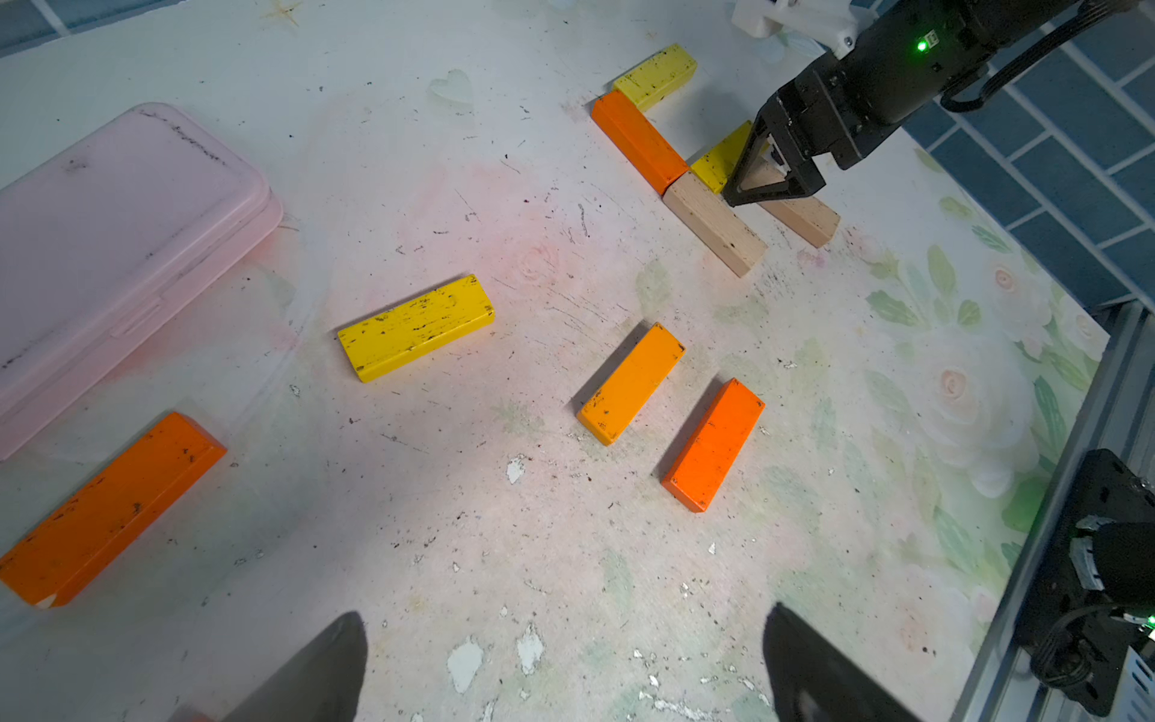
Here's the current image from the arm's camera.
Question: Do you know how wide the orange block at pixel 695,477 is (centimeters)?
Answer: 3.2 centimeters

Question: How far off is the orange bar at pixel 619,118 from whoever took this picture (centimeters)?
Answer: 32.0 centimeters

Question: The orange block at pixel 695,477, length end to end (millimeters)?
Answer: 89 millimeters

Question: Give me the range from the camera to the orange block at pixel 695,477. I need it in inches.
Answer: 10.1 inches

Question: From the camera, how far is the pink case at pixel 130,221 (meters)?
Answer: 0.213 meters

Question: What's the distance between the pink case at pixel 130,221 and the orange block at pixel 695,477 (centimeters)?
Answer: 34.2 centimeters

